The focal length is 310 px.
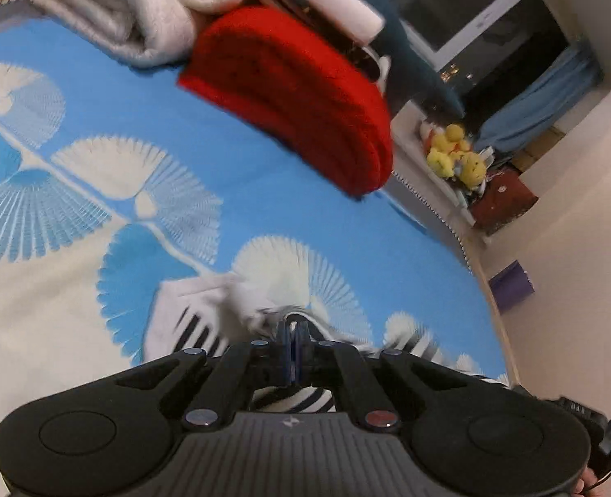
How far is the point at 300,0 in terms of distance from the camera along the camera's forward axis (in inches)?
21.18

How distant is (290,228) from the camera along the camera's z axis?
21.13 inches

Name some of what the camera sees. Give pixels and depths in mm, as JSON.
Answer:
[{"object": "striped garment", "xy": [198, 329], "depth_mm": 291}, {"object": "folded red knit", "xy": [298, 92], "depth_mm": 598}, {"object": "blue fan-patterned blanket", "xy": [98, 116], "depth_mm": 366}]

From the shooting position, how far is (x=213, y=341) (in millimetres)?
293

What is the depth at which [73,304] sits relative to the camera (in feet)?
0.728

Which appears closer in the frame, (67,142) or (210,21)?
(67,142)

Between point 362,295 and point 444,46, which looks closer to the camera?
point 362,295

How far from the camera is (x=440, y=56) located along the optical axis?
1614 millimetres

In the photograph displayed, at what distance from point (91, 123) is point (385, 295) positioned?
638 mm

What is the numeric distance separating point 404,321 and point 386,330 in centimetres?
8.2

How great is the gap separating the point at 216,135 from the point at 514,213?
58.48 inches

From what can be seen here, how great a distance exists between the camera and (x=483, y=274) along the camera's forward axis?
1297 mm

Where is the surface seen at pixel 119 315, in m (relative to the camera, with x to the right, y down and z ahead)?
(-0.182, 0.065, 0.251)

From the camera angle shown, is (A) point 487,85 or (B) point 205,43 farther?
(A) point 487,85

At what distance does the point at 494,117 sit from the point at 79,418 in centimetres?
223.5

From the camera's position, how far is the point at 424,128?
1724 millimetres

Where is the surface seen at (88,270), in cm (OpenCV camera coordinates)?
(-22.0, 2.1, 25.1)

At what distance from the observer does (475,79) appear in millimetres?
1670
